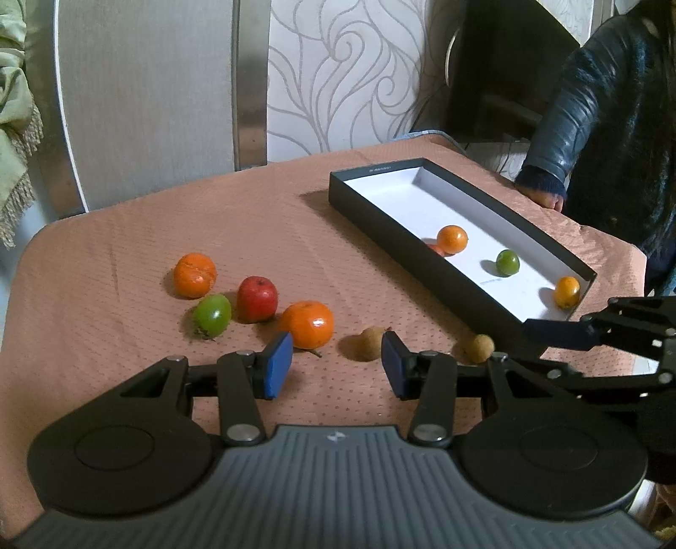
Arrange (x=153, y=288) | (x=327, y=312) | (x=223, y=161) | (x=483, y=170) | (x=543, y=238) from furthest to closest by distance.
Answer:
(x=483, y=170) > (x=223, y=161) > (x=543, y=238) > (x=153, y=288) > (x=327, y=312)

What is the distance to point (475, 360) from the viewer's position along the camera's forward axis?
22.4 centimetres

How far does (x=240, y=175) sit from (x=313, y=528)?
470 millimetres

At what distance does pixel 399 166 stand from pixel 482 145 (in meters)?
0.72

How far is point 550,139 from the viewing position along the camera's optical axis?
466 mm

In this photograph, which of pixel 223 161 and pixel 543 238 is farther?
pixel 223 161

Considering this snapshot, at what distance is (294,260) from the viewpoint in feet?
1.00

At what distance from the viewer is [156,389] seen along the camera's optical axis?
0.08 m

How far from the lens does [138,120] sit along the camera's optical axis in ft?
1.22

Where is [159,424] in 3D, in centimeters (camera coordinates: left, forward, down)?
(4.0, 5.6, 3.6)

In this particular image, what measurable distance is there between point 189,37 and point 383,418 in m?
0.53

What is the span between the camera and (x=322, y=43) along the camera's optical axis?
50.6 cm

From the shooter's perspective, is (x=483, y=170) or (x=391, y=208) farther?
(x=483, y=170)

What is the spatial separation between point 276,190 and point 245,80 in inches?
8.04

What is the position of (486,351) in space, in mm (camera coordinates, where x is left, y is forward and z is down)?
(-114, 219, 67)

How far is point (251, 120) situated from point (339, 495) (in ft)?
1.76

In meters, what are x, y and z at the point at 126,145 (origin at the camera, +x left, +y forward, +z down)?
(0.329, 0.384, -0.186)

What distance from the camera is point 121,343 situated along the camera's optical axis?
8.09 inches

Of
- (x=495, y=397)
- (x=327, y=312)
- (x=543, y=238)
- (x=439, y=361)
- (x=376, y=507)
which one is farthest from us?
(x=543, y=238)

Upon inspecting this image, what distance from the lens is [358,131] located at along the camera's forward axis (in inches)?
27.08

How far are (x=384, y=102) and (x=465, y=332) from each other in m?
0.61

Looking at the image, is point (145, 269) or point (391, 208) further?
point (391, 208)

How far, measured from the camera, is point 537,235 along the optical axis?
0.34 meters
